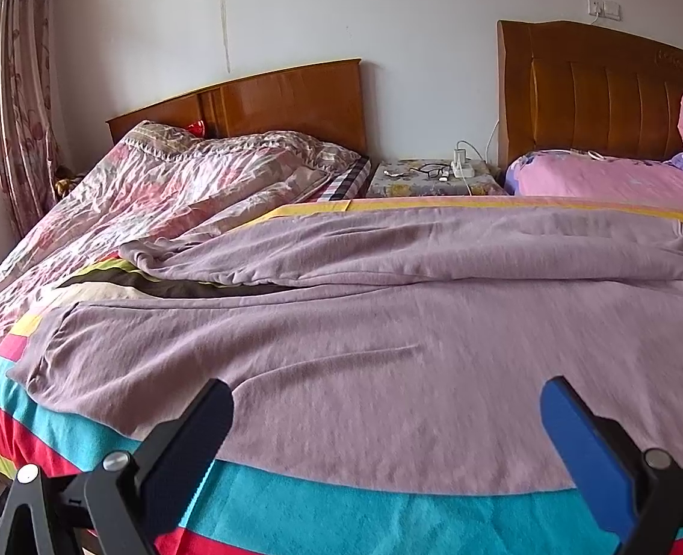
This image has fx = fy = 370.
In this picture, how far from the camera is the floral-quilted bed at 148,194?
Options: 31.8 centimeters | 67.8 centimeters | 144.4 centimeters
144.4 centimeters
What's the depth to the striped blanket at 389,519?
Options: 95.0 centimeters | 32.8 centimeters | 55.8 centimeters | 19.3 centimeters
19.3 centimeters
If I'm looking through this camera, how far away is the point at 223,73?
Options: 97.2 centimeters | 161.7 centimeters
161.7 centimeters
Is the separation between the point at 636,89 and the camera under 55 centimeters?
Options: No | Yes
No
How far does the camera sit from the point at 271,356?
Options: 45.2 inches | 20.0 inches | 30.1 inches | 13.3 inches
13.3 inches
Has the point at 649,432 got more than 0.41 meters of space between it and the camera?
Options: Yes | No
No
